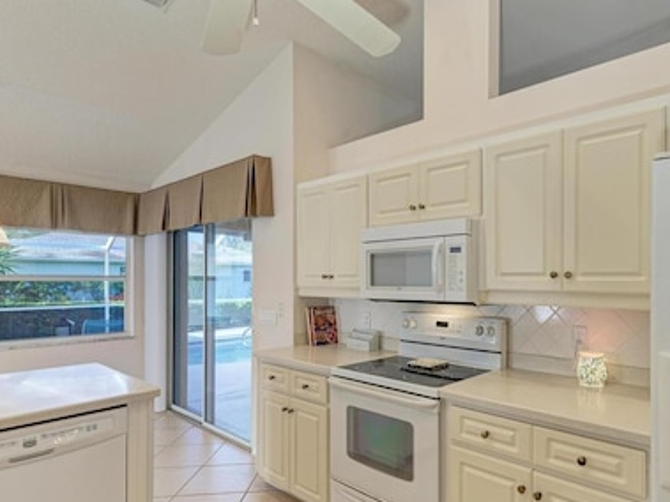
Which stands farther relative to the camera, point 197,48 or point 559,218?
point 197,48

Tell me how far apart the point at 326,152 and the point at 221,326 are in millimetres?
1991

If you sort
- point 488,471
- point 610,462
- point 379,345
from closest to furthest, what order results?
point 610,462 < point 488,471 < point 379,345

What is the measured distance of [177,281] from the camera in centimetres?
514

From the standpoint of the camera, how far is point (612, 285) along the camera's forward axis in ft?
5.42

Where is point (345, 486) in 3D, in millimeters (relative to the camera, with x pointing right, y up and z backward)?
(74, -1257, -2381)

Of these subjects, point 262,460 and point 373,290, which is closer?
point 373,290

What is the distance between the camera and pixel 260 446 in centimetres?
320

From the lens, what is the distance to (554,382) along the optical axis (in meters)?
1.94

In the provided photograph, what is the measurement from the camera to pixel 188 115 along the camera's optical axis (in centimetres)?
419

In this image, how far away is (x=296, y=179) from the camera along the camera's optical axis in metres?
3.35

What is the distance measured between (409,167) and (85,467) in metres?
2.02

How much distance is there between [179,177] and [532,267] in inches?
149

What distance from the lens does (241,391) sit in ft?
14.2

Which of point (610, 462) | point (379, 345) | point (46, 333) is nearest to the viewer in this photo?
point (610, 462)

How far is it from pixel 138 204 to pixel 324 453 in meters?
3.64

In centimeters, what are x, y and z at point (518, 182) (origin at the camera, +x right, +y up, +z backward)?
(87, 32, -202)

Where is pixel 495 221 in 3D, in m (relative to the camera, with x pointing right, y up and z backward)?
(0.79, 0.14, -2.12)

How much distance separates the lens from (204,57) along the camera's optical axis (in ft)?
11.6

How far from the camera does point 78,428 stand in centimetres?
197

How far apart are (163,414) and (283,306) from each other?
2475 millimetres

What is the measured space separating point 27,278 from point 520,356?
4.58m
